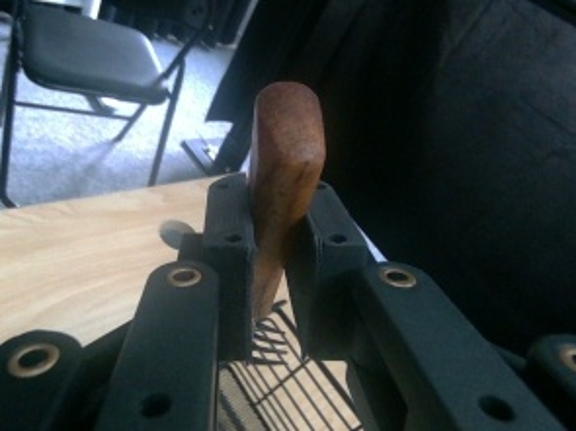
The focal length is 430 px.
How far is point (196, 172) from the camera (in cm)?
168.1
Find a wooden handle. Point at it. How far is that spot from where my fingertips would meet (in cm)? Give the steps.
Where the fingertips would meet: pixel (262, 225), depth ≈ 11.4 cm
Wooden handle: pixel (288, 133), depth ≈ 7.7 cm
Forward = object depth - fingertip depth = 7.7 - 11.4 = -3.7 cm
Right of the fingertips ≈ 0.2 cm
Down from the fingertips ≈ -1.9 cm
Straight-line distance = √(forward² + right² + down²) = √((-3.7)² + 0.2² + (-1.9)²) = 4.2 cm
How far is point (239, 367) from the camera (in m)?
0.421
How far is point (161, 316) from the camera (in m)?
0.062
